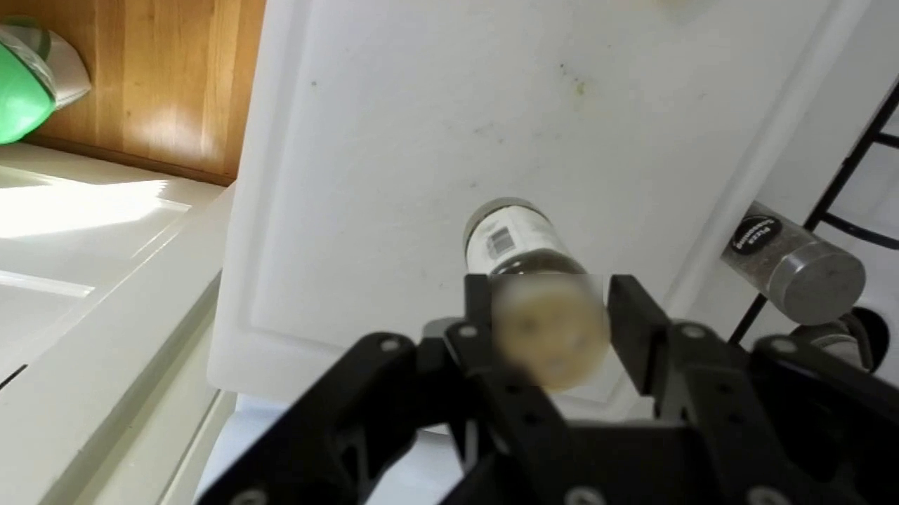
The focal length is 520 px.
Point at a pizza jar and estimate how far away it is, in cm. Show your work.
Location: (790, 263)
Edge pixels: (773, 304), (814, 235)
Size in the image = √((814 − 773)² + (304 − 235)²) = 80 px
True size ≈ 4.4 cm
Distance from the camera = focal length × true size / size in the image = 520 × 4.4 / 80 = 28.6 cm
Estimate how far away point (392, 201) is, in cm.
29.0
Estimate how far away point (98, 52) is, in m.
1.15
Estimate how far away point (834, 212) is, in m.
0.36
